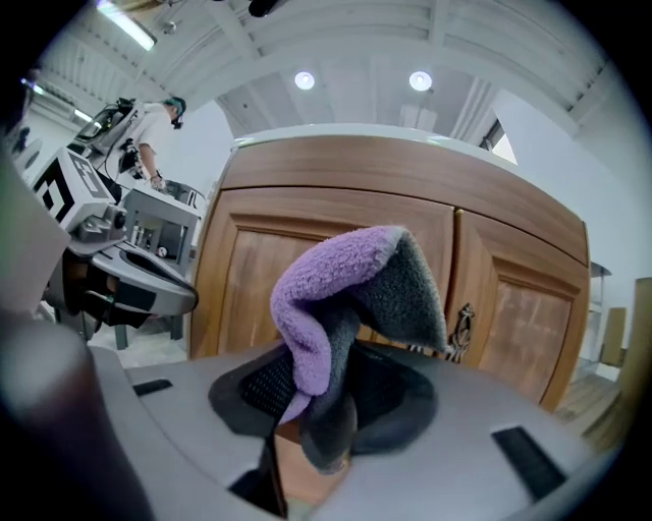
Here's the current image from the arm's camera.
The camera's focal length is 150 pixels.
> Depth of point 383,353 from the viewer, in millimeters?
68mm
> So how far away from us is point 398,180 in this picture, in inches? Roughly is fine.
5in
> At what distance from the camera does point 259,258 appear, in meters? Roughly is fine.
0.16m
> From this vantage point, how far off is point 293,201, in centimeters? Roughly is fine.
15cm
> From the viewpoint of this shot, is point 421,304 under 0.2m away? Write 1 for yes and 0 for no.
1
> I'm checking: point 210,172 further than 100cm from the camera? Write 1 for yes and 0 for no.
1
